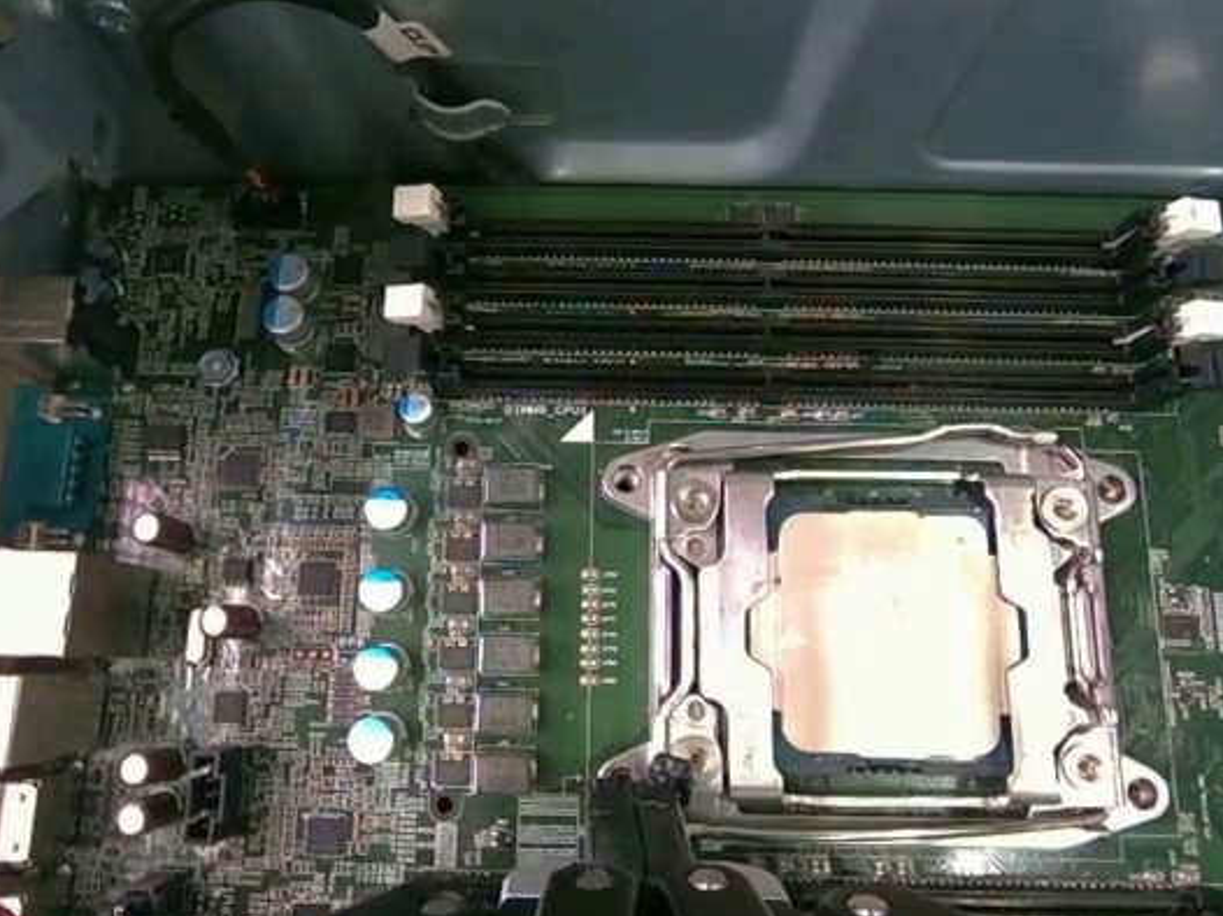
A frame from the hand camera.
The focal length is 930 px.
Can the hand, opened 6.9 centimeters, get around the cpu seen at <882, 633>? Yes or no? Yes
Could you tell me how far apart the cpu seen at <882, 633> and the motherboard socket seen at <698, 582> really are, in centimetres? 3.4 centimeters
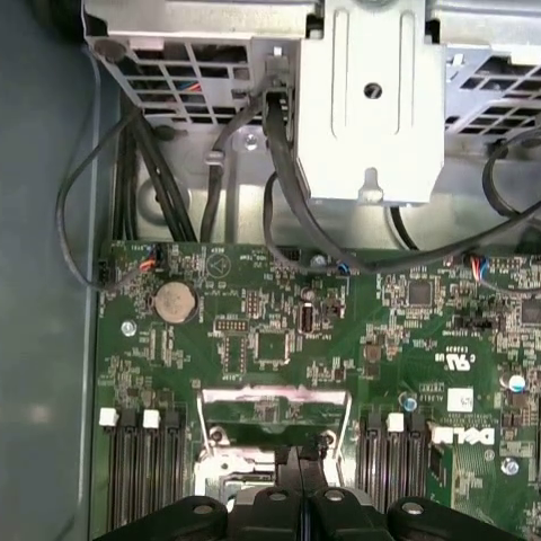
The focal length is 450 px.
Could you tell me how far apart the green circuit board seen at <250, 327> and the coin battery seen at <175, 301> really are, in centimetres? 4.0 centimeters
